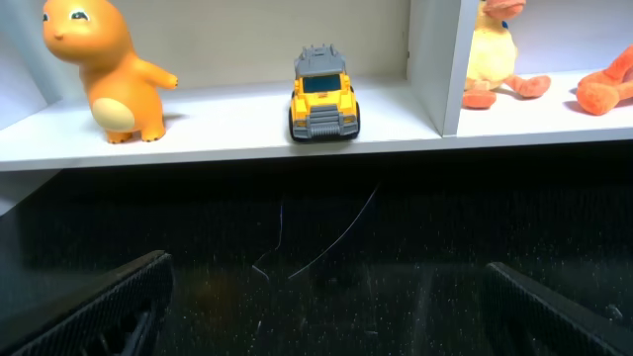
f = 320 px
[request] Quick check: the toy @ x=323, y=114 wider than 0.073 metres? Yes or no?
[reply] No
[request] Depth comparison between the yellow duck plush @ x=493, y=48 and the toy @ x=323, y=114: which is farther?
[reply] yellow duck plush
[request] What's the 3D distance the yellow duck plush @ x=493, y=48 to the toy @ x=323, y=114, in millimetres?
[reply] 196
